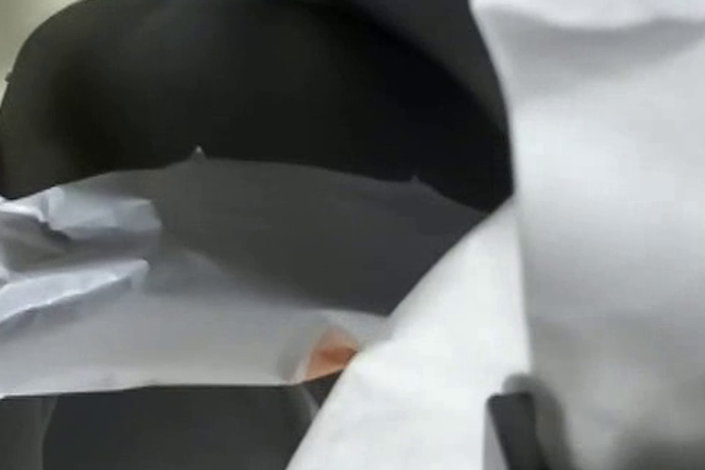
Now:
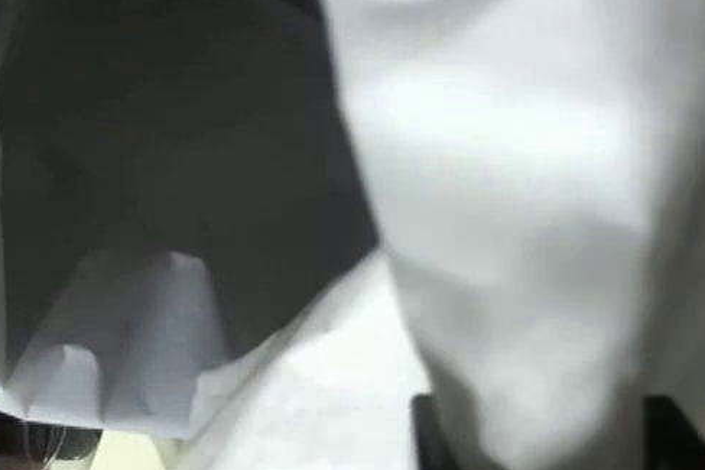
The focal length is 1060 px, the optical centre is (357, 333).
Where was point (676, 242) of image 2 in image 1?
moved
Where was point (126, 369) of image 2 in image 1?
out of view
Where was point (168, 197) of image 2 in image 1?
out of view
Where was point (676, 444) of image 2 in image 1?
on the gripper
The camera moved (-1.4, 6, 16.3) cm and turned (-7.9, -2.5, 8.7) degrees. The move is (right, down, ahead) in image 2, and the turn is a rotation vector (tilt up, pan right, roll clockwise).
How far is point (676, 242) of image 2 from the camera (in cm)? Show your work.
Same point in image 1: it moved, so can't triangulate
Depth ≈ 14.9 cm
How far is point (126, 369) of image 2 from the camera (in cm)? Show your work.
Same point in image 1: out of view, so can't triangulate
Depth ≈ 23.6 cm
